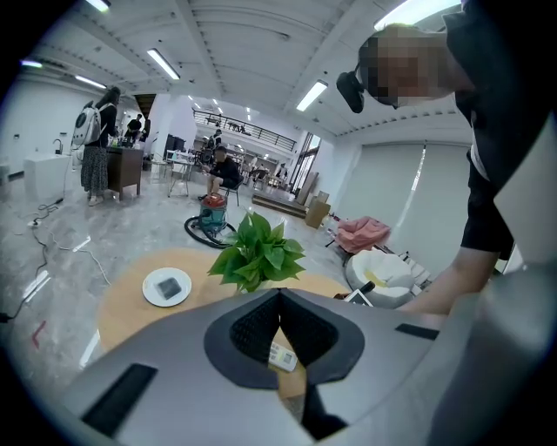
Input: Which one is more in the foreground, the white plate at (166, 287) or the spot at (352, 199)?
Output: white plate at (166, 287)
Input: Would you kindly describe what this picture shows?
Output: A gripper reaches over a round wooden table holding a leafy green plant and a plate, in a large bright indoor space with several people around.
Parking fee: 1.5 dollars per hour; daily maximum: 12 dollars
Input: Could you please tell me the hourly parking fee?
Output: The hourly parking fee is 1.5 dollars.
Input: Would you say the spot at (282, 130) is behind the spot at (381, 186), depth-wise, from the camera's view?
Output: yes
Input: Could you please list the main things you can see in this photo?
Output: Plant, plate, table, people, backpack, chair, cables, ceiling lights
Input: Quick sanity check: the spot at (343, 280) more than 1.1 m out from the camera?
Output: yes
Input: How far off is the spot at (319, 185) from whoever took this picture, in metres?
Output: 4.18
